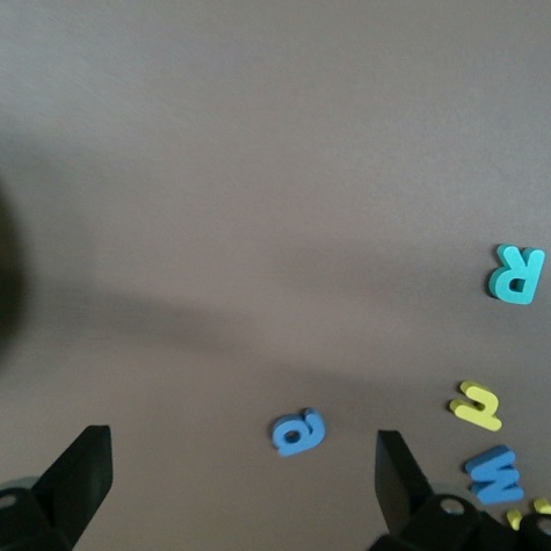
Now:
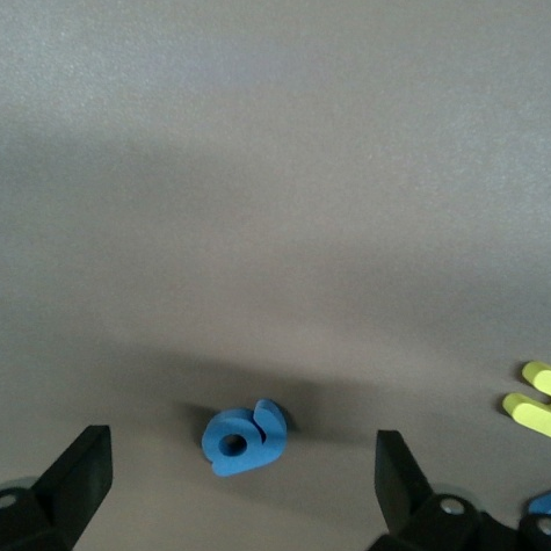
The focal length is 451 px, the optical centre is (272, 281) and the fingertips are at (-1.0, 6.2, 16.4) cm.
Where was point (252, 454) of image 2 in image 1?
[303, 442]
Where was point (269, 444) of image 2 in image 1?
[314, 435]
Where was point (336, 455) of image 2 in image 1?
[354, 440]
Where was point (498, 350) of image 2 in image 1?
[446, 375]
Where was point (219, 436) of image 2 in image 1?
[284, 432]
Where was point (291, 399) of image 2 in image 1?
[327, 406]
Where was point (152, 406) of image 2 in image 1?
[242, 415]
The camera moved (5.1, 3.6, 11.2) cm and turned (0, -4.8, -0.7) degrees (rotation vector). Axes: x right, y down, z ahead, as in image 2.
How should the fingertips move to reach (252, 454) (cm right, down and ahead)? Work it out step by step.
Same point in image 1: (303, 442)
Lens distortion: small
With the camera's turn undone = (303, 442) rotated by (0, 4.8, 0.7) degrees = (339, 444)
Shift in x = 339 - 252 = 87 px
Pixels from centre = 339 - 272 = 67 px
Depth = (focal length * move right - pixels from centre * move ahead) / shift = (451 * 5.1 - 67 * 11.2) / 87 = (2300.1 - 750.4) / 87 = 1549.7 / 87 = 17.8 cm
Right of the camera = (x - centre x) * depth / focal length = (252 - 272) * 17.8 / 451 = -0.8 cm
Down from the camera = (y - centre y) * depth / focal length = (454 - 281) * 17.8 / 451 = 6.8 cm
From the fingertips = (right, down, depth) - fingertips = (-0.8, 6.8, 17.8) - (-1.0, 6.2, 16.4) = (0.2, 0.6, 1.4) cm
Would closing now pinch that exact spot? maybe
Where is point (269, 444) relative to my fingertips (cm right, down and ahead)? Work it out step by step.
Same point in image 1: (314, 435)
Lens distortion: small
With the camera's turn undone = (314, 435) rotated by (0, 4.8, 0.7) degrees = (351, 437)
Shift in x = 351 - 269 = 82 px
Pixels from centre = 351 - 272 = 79 px
Depth = (focal length * move right - pixels from centre * move ahead) / shift = (451 * 5.1 - 79 * 11.2) / 82 = (2300.1 - 884.8) / 82 = 1415.3 / 82 = 17.3 cm
Right of the camera = (x - centre x) * depth / focal length = (269 - 272) * 17.3 / 451 = -0.1 cm
Down from the camera = (y - centre y) * depth / focal length = (444 - 281) * 17.3 / 451 = 6.3 cm
From the fingertips = (right, down, depth) - fingertips = (-0.1, 6.3, 17.3) - (-1.0, 6.2, 16.4) = (0.9, 0.1, 0.9) cm
Would closing now pinch that exact spot? maybe
